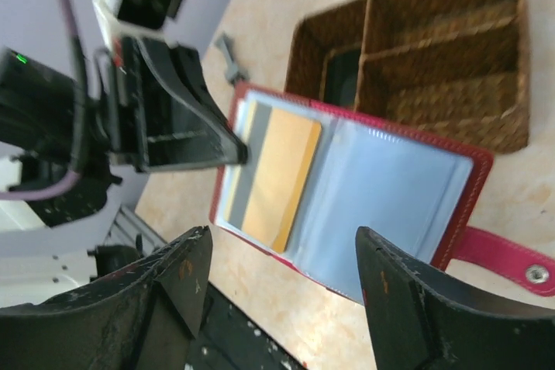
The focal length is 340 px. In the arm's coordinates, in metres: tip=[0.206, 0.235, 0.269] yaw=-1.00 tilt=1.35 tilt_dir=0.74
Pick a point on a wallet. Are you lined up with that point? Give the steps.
Wallet: pixel (346, 171)
Where the gripper would land, going straight down: (338, 254)
Error right in the image ≈ 0.016 m
Error up in the image ≈ 0.041 m
Image right, in the arm's axes = (cos(yaw), sin(yaw)) = (cos(-1.00), sin(-1.00)) = (0.540, -0.841)
Image up, in the arm's axes = (-sin(yaw), cos(yaw)) = (0.841, 0.540)
Move = error right × image right + error up × image up = 0.016 × (0.540, -0.841) + 0.041 × (0.841, 0.540) = (0.043, 0.009) m
New position = tip + move = (0.206, 0.235) + (0.043, 0.009) = (0.249, 0.244) m
Distance to move = √(0.043² + 0.009²) = 0.044 m
Lined up (within 0.02 m)? 0.044 ≥ 0.02, so no
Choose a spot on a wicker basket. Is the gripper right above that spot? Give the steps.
Wicker basket: pixel (443, 65)
Where the gripper would land, going straight down: (338, 254)
Error right in the image ≈ 0.060 m
Error up in the image ≈ 0.225 m
Image right, in the arm's axes = (cos(yaw), sin(yaw)) = (cos(-1.00), sin(-1.00)) = (0.540, -0.841)
Image up, in the arm's axes = (-sin(yaw), cos(yaw)) = (0.841, 0.540)
Move = error right × image right + error up × image up = 0.060 × (0.540, -0.841) + 0.225 × (0.841, 0.540) = (0.222, 0.071) m
New position = tip + move = (0.206, 0.235) + (0.222, 0.071) = (0.428, 0.306) m
Distance to move = √(0.222² + 0.071²) = 0.233 m
Lined up (within 0.02 m)? 0.233 ≥ 0.02, so no
